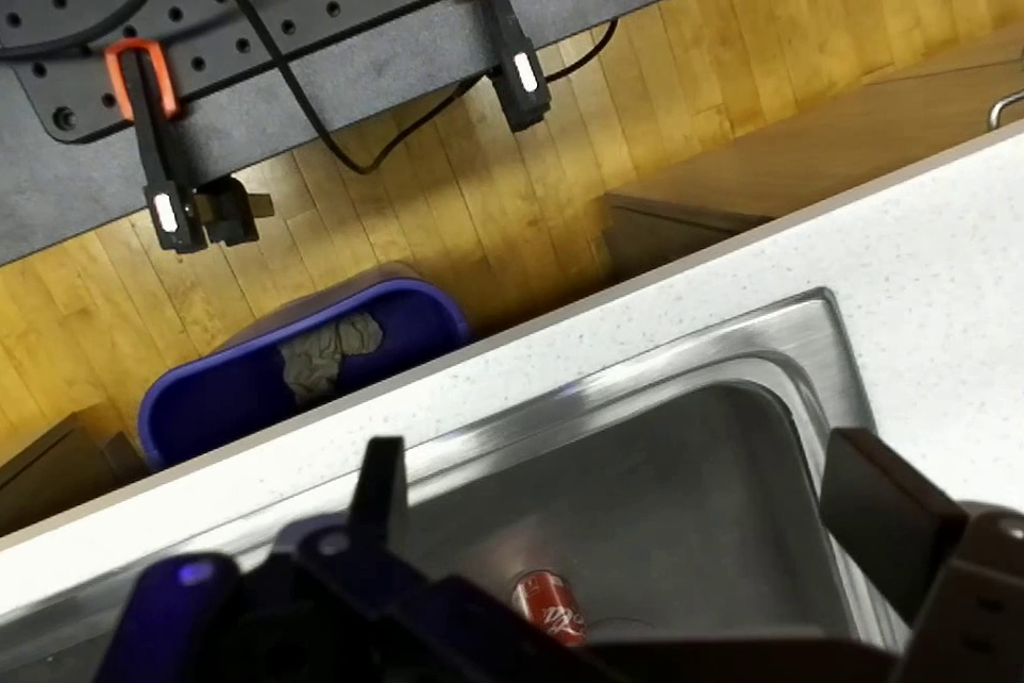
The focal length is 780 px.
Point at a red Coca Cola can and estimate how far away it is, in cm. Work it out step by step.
Pixel: (543, 597)
Endpoints: (517, 581), (585, 626)
Size in pixels = sqrt((585 - 517)^2 + (626 - 581)^2) = 82 px
True size ≈ 7.5 cm
Distance = focal length * true size / size in pixels = 780 * 7.5 / 82 = 71.3 cm
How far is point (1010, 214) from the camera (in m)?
0.481
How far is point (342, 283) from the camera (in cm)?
116.7
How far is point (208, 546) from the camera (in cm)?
49.9
